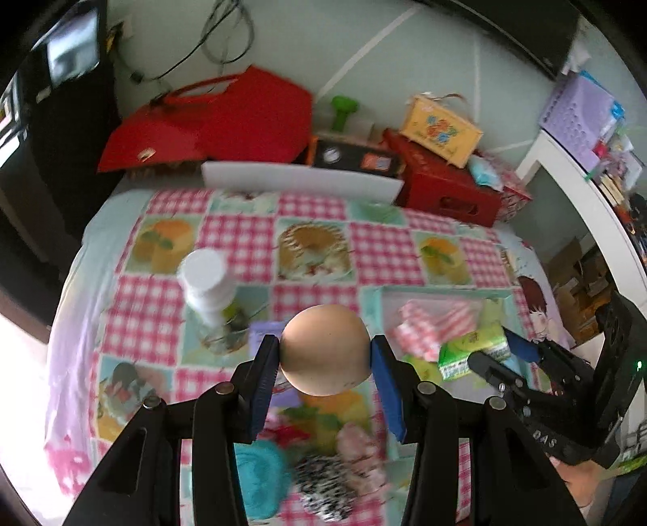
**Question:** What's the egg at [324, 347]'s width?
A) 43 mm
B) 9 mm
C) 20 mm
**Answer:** A

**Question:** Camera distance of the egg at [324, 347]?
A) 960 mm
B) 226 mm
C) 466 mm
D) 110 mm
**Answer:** D

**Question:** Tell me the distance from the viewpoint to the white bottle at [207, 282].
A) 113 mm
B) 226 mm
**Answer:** B

